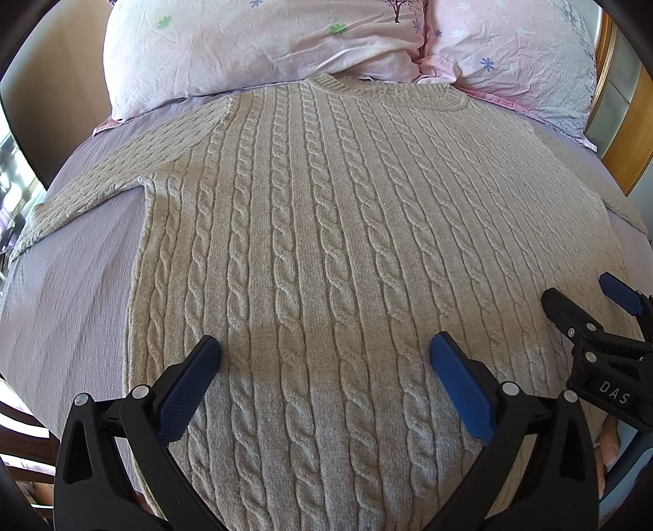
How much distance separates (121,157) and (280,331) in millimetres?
292

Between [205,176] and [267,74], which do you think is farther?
[267,74]

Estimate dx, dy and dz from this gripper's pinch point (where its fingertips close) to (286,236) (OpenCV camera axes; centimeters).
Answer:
(-2.2, -5.2, 1.1)

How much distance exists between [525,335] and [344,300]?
0.11m

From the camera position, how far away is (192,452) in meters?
0.08

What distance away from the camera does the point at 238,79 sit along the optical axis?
25.8cm

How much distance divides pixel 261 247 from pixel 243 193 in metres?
0.05

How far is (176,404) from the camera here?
65 mm

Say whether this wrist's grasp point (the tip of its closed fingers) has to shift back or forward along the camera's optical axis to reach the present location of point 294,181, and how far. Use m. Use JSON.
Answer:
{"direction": "forward", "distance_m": 0.035}

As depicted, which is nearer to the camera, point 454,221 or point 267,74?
point 454,221

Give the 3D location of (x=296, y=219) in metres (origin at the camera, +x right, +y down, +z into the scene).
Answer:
(-0.017, -0.029, 0.148)

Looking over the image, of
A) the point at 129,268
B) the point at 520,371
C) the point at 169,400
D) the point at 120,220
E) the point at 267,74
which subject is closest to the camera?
the point at 169,400

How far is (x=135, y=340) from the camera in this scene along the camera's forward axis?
10.4 centimetres

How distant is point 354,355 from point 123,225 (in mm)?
203

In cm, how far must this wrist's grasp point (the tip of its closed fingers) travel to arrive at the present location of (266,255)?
5.2

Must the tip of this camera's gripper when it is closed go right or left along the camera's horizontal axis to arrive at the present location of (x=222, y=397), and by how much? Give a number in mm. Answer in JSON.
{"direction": "left", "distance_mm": 47}

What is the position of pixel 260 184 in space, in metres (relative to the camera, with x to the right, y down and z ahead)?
(-0.045, -0.058, 0.165)

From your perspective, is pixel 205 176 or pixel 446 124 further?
pixel 446 124

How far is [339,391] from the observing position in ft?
0.33

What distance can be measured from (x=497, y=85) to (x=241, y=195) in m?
0.43

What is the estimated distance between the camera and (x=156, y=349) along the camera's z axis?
10.5cm

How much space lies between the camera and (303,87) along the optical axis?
0.25 m

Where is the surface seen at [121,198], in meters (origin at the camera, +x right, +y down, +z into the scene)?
(-0.194, -0.065, 0.175)

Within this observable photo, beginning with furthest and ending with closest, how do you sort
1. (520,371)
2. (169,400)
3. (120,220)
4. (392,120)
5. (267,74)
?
1. (267,74)
2. (392,120)
3. (120,220)
4. (520,371)
5. (169,400)

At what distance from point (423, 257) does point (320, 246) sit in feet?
0.19

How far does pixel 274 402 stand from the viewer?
0.324 ft

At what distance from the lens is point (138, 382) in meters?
0.09
